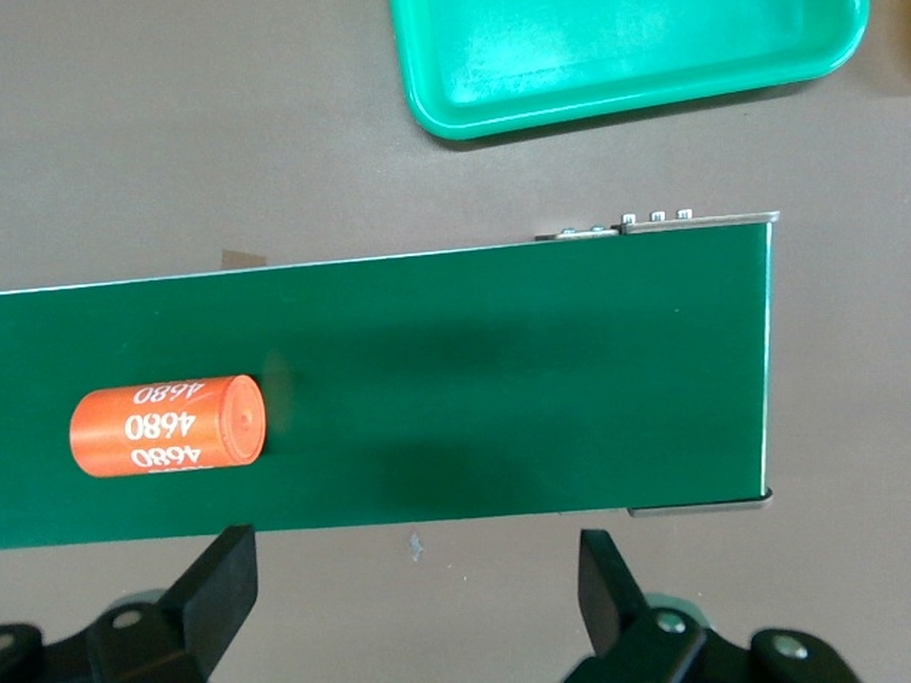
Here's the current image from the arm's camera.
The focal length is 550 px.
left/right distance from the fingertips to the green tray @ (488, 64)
Right 3.0 cm
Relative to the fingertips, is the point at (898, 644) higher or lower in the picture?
Lower
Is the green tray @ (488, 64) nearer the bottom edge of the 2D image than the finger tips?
No
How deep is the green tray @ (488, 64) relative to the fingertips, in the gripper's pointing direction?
Approximately 18.7 cm
